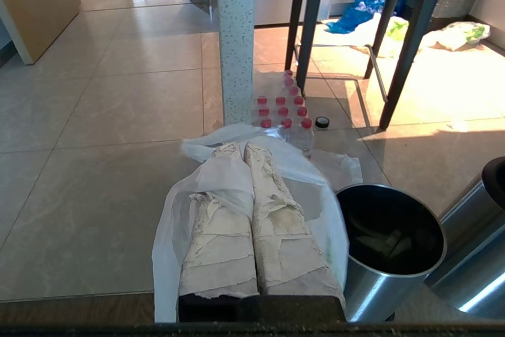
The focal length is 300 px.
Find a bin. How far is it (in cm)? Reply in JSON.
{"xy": [396, 238], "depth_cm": 61.8}
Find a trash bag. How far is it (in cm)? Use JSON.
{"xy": [352, 18], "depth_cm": 194.0}
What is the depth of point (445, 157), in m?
1.077
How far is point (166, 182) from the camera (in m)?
1.054
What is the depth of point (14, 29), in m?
1.663
